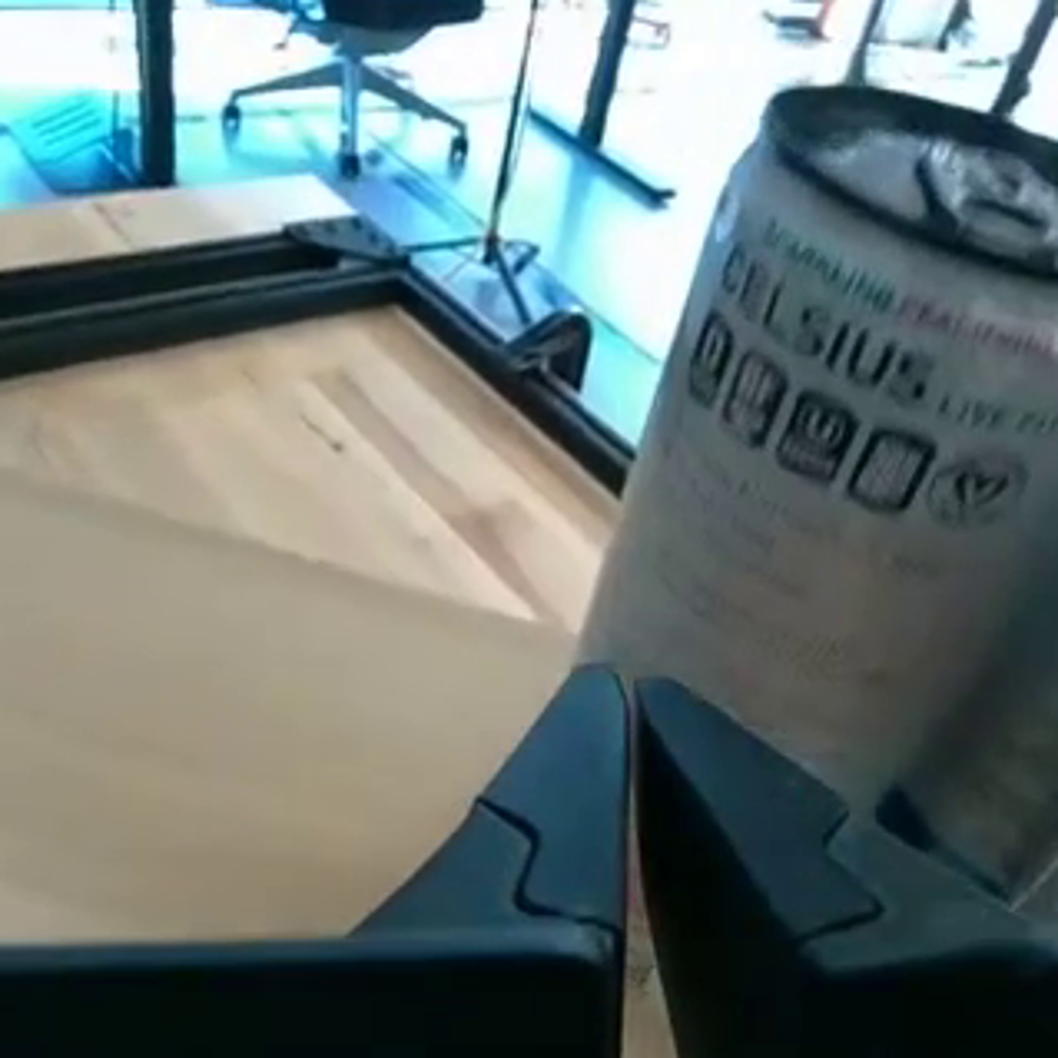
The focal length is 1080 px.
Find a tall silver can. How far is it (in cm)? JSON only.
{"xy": [933, 333], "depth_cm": 12.1}
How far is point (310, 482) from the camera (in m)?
0.532
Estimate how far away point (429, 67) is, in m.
3.284
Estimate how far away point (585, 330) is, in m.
0.649
